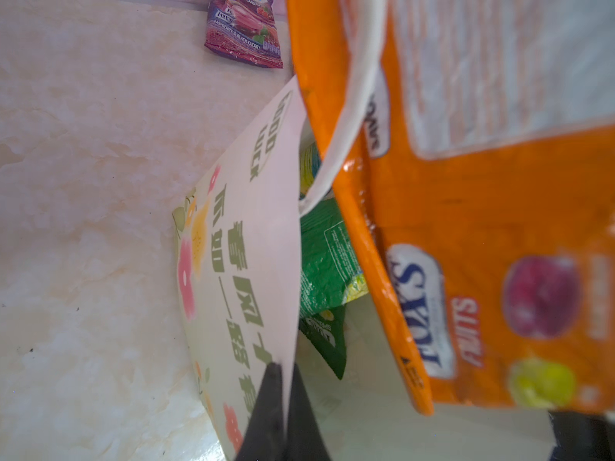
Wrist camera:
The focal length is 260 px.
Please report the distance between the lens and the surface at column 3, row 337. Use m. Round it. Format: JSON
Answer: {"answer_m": 0.21}
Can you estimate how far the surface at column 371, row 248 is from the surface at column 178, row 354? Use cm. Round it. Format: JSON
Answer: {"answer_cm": 30}
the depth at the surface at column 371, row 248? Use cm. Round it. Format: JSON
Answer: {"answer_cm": 7}
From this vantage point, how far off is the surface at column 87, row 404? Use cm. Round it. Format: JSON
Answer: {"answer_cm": 23}
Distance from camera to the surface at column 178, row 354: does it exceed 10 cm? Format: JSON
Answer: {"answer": true}
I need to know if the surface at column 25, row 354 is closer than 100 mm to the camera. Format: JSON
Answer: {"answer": false}
